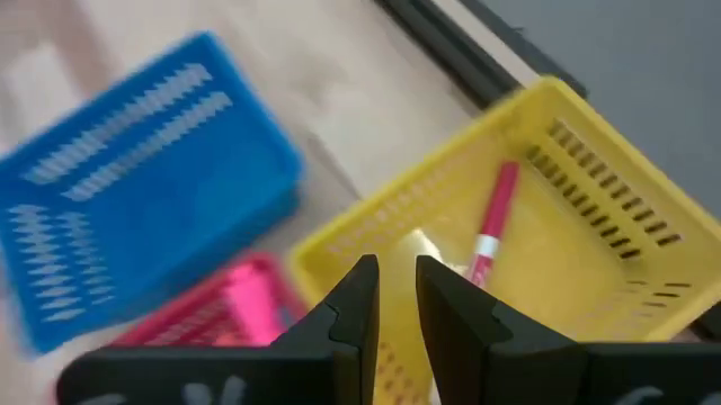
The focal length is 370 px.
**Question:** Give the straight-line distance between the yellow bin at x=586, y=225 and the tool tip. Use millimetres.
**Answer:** 141 mm.

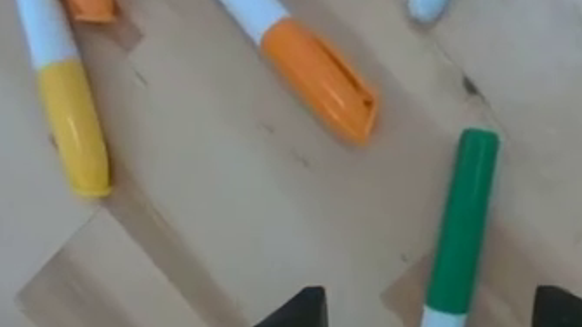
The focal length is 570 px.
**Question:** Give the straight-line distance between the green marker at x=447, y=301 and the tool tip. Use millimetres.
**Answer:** 36 mm.

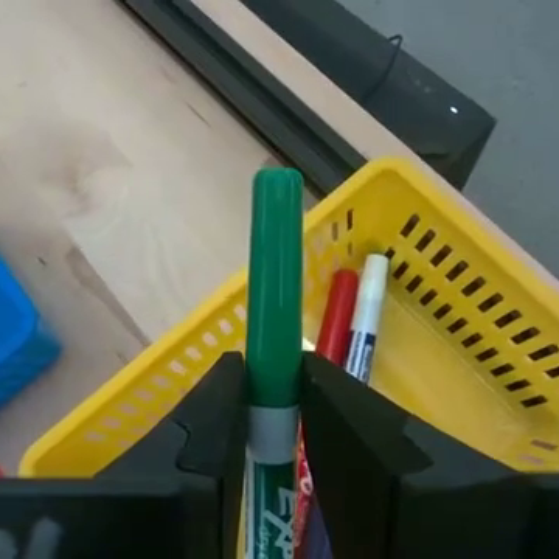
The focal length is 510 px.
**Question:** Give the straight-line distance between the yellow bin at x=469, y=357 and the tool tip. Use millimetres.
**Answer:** 112 mm.

